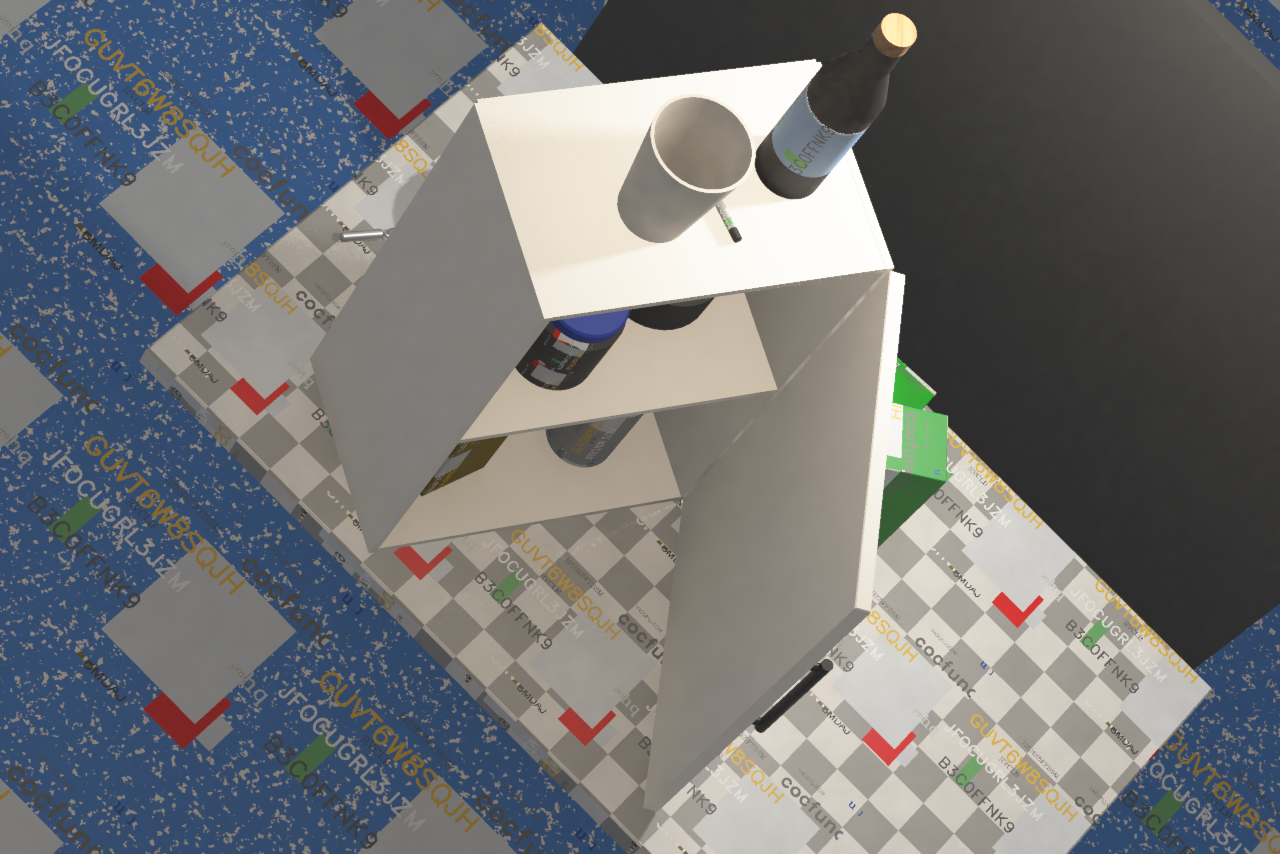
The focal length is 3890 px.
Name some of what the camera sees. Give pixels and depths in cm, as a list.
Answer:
- cup [685, 167]: 316.0 cm

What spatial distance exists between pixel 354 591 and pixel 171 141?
23.52 inches

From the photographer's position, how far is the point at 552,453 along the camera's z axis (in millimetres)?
3603

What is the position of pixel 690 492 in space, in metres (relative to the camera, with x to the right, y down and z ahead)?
(0.047, 0.061, 3.620)

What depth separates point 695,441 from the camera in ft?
11.77

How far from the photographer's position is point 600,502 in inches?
141.71

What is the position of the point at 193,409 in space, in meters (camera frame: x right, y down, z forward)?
(-0.404, -0.016, 3.522)

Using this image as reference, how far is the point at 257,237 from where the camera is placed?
4.61 metres

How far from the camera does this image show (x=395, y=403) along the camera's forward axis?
3.39m

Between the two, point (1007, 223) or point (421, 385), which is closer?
point (421, 385)

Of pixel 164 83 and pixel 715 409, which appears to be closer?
pixel 715 409

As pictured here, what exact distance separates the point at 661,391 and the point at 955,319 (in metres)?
0.75

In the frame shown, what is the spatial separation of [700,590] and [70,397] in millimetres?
1184

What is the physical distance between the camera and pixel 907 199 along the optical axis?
3.99 m

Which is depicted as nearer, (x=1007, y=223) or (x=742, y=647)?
(x=742, y=647)

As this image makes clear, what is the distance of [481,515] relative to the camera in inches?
139.77

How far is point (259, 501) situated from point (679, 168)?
1.42m

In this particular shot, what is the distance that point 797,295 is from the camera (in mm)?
3371
